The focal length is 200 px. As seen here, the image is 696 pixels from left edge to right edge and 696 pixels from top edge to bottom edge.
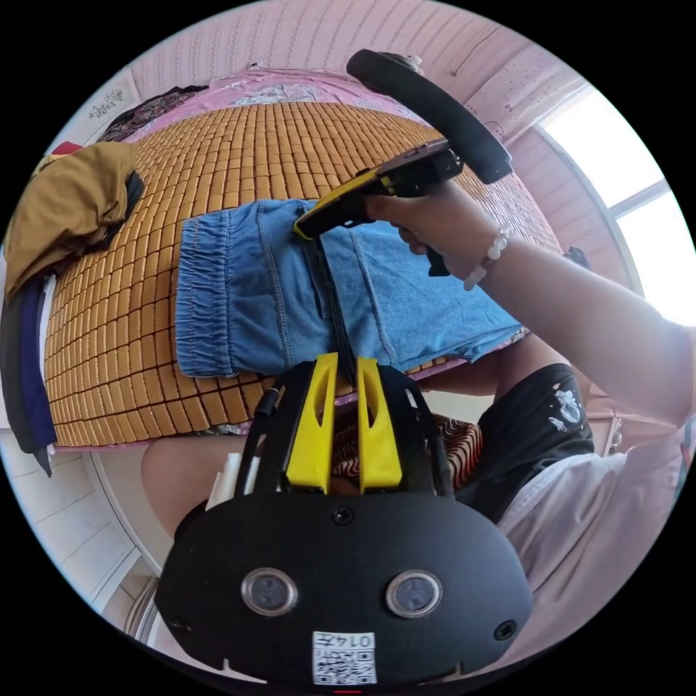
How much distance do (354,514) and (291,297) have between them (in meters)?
0.19

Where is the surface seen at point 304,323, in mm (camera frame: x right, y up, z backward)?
(-46, 31, -199)

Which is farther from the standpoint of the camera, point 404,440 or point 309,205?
point 309,205

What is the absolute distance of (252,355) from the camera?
168 millimetres

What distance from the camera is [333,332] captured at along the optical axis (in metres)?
0.21

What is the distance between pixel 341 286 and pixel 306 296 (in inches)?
1.70

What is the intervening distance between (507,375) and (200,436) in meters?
0.55

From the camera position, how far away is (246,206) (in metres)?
0.18

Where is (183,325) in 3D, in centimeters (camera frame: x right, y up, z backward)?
(-15.0, 2.6, -14.4)

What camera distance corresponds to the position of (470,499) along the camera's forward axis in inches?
7.25

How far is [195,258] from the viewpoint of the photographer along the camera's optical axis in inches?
6.02

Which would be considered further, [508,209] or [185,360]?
[508,209]

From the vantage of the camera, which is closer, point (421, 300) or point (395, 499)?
point (395, 499)

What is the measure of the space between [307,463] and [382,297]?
0.21 meters

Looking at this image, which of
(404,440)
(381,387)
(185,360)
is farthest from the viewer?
(185,360)

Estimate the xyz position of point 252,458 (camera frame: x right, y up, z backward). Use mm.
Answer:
(-36, -38, -64)

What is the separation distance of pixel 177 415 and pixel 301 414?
0.641ft

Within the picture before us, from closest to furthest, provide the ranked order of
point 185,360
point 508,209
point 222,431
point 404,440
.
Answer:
1. point 404,440
2. point 185,360
3. point 222,431
4. point 508,209

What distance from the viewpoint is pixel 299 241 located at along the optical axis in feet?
0.68

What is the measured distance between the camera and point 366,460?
6.6 cm

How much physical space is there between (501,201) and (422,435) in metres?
0.79

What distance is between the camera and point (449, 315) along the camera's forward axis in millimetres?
258

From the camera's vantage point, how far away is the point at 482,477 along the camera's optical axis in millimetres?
215
